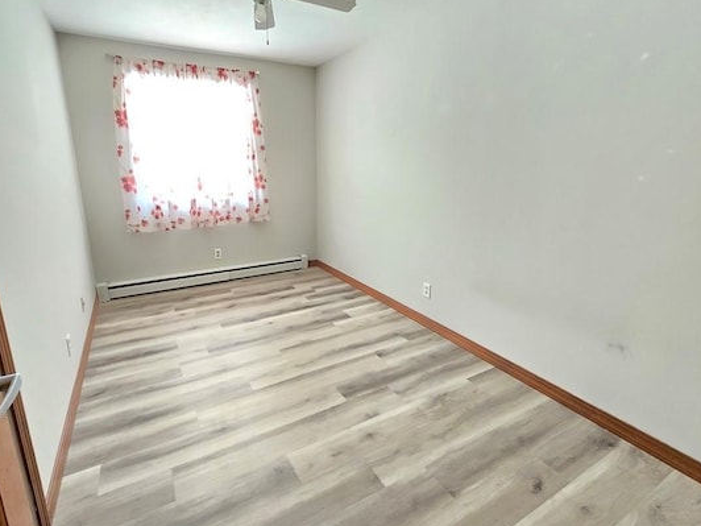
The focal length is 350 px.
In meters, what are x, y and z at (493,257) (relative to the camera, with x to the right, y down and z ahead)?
(0.86, -0.04, 2.23)

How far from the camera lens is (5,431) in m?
0.73

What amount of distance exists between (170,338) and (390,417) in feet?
5.43

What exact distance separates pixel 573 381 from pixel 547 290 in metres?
0.48

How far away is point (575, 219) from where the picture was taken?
1.81m

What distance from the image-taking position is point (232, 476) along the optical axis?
146cm

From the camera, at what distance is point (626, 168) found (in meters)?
1.62

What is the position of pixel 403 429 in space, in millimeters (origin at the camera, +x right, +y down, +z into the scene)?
(249, 800, 1774)

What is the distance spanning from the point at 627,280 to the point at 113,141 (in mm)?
3664

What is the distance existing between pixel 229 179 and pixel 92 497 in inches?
106

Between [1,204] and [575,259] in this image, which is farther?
[575,259]

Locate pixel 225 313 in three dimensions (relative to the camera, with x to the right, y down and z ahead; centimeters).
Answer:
(-106, 42, 292)

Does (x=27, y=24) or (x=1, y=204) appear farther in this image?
(x=27, y=24)

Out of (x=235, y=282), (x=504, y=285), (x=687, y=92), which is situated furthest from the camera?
(x=235, y=282)

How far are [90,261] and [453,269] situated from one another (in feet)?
9.83

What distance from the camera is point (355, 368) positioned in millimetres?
2229

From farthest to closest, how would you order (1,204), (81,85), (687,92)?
1. (81,85)
2. (687,92)
3. (1,204)

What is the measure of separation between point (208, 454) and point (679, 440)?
79.5 inches

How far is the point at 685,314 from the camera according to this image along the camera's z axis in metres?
1.55

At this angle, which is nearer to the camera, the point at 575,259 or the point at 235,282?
the point at 575,259

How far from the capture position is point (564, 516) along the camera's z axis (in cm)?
140

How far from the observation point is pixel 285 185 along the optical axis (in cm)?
378

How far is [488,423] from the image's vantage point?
1839 millimetres
